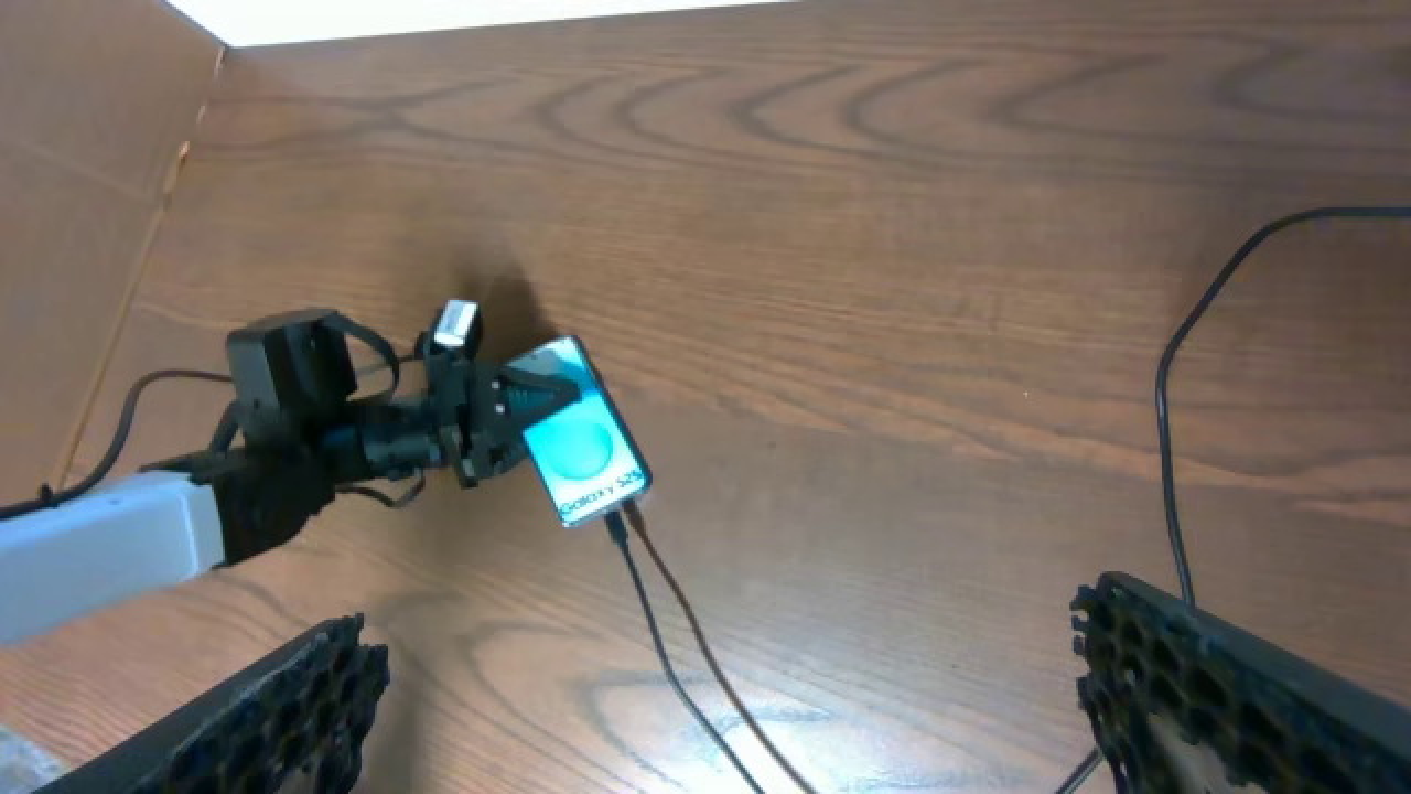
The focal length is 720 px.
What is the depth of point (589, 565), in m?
0.54
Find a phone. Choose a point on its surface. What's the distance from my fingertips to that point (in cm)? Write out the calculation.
Where the fingertips would meet: at (697, 656), depth ≈ 9.5 cm
Phone: at (589, 464), depth ≈ 52.5 cm
Forward = object depth - fingertip depth = 52.5 - 9.5 = 43.0 cm
Right of the fingertips ≈ -8.0 cm
Down from the fingertips ≈ 1.7 cm
Total distance = √(forward² + right² + down²) = √(43.0² + (-8.0)² + 1.7²) = 43.8 cm
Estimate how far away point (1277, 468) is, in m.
0.40
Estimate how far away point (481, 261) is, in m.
0.65
